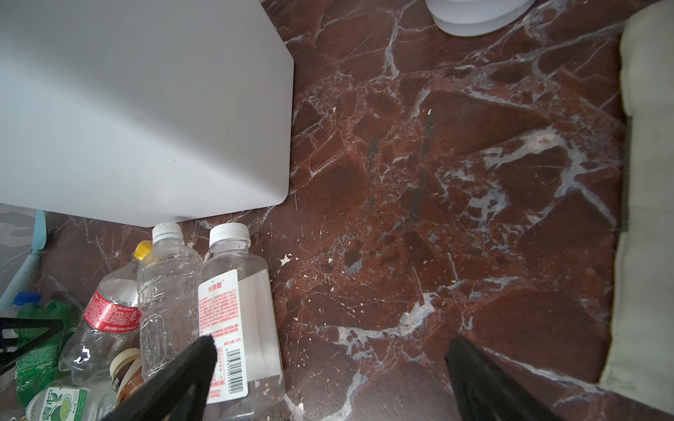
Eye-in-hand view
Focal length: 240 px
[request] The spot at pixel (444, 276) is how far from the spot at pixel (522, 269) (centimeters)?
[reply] 5.0 cm
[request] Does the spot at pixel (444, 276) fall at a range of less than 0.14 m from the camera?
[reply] nope
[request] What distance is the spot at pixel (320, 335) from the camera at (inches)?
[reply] 8.4 in
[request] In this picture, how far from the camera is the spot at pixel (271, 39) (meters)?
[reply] 0.265 m
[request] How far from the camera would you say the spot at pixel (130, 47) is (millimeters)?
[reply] 131 mm
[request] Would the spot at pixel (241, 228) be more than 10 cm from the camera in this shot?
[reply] yep
